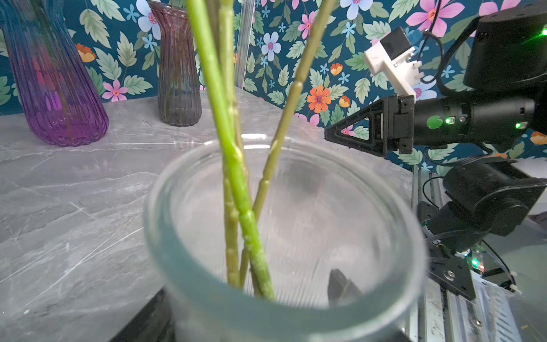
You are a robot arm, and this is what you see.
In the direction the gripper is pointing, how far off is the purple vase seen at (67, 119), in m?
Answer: About 0.260 m, forward only.
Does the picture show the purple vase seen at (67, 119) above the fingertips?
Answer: Yes.
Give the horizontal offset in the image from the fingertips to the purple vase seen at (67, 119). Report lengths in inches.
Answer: I'd say 12.5 in to the left.
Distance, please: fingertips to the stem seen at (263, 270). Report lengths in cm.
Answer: Looks like 2.1 cm.
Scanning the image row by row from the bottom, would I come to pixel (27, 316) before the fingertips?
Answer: Yes.
